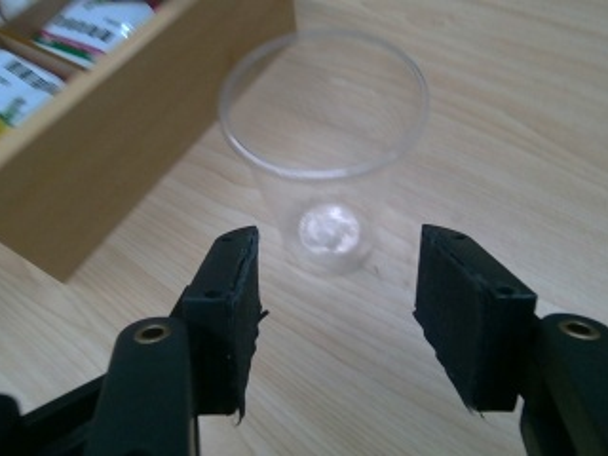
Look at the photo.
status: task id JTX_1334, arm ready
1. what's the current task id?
the task id is JTX_1334.
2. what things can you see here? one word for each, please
cup, box, packets, gripper, table
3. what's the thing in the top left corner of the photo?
it's a wooden box with some colourful packets in it.
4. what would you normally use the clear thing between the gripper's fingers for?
holding drinks
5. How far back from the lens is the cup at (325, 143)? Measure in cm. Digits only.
25.0
